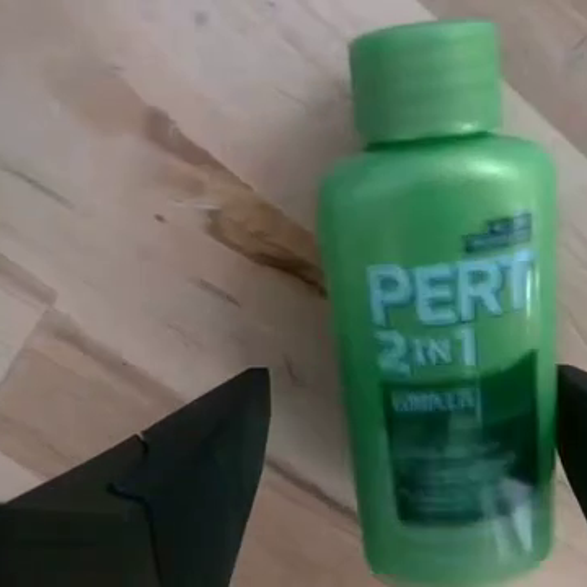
Wrist-cam up/down from the tool axis toward the small bottle @ 439,204 ... up
the small bottle @ 439,204 camera range (meters) ... 0.075
